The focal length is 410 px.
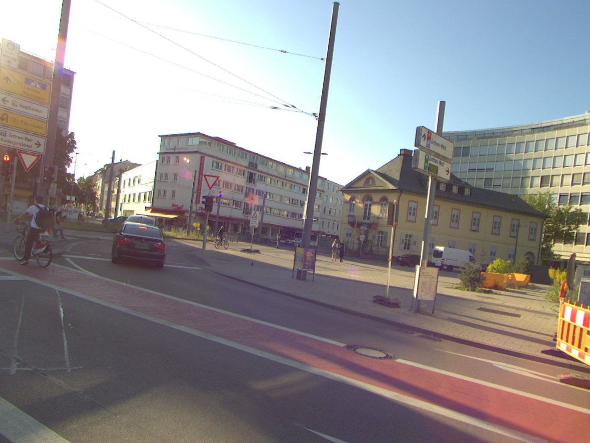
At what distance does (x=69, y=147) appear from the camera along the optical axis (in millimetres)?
50538

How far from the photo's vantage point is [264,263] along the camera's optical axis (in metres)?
24.1

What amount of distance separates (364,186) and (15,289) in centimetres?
5214

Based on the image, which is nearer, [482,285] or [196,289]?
[196,289]

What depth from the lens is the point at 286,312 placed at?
9.34m

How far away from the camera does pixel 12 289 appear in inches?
285

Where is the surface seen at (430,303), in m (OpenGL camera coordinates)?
(4.55, -2.65, -13.79)

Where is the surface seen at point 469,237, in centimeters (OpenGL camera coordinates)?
(2382, -217, -5676)

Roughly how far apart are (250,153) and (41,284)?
70.1 meters

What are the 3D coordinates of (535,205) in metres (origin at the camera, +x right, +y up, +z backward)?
(36.85, 2.35, -64.27)

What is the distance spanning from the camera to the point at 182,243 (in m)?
32.1

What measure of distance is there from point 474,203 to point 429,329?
5167 centimetres

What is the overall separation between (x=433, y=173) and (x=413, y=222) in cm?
4412

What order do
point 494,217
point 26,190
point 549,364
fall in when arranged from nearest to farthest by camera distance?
1. point 549,364
2. point 26,190
3. point 494,217

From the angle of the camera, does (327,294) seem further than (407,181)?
No

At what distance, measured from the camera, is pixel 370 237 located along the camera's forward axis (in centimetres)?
5511

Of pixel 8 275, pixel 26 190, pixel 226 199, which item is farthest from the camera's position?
pixel 226 199

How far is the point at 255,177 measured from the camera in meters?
79.0

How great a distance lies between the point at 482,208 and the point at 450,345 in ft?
178

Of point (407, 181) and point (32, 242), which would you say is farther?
point (407, 181)

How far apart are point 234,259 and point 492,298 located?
13.7 m

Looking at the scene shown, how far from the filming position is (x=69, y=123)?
57.1 meters

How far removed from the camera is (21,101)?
15.5 meters
